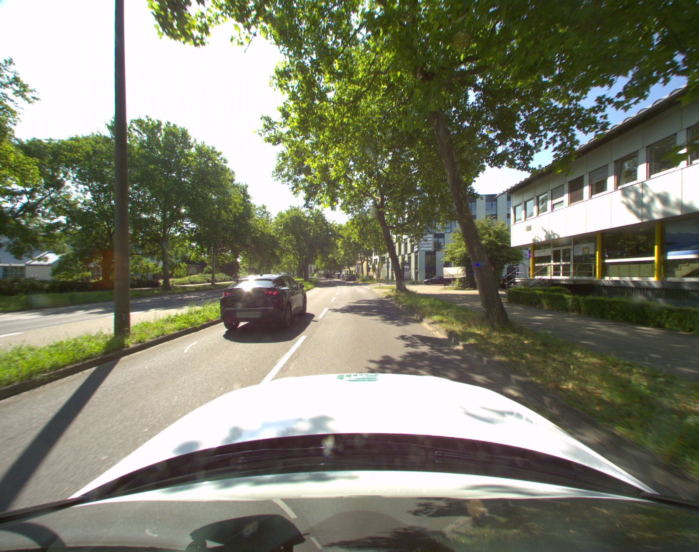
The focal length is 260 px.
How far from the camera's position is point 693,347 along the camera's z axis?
5350mm

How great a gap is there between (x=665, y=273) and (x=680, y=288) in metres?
1.12

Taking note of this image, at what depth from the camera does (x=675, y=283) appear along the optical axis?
11.3m

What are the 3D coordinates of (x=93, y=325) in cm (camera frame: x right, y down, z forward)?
(-909, 178, 912)

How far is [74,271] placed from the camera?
114 feet

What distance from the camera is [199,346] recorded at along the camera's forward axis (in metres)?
6.11

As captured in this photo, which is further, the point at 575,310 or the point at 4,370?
the point at 575,310

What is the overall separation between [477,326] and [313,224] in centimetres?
4705

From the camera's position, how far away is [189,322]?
26.3ft

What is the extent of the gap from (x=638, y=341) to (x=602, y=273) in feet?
39.6

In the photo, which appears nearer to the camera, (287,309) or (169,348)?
(169,348)

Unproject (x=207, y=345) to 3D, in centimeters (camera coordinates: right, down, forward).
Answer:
(-347, 165, 617)

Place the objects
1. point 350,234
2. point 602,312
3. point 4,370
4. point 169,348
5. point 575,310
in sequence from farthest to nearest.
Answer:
point 350,234 > point 575,310 > point 602,312 > point 169,348 > point 4,370

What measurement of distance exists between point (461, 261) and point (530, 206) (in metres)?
10.4

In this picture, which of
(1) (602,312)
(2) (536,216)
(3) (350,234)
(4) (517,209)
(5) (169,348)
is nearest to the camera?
(5) (169,348)

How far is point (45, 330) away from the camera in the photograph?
8.51m

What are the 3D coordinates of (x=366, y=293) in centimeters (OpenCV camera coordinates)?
(106, 163, 2305)

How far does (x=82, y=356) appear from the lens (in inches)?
188

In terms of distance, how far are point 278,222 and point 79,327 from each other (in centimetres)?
4192

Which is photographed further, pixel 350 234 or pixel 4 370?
pixel 350 234

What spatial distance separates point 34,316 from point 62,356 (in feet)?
41.5

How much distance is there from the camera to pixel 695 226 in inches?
428

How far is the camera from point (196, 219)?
24408mm
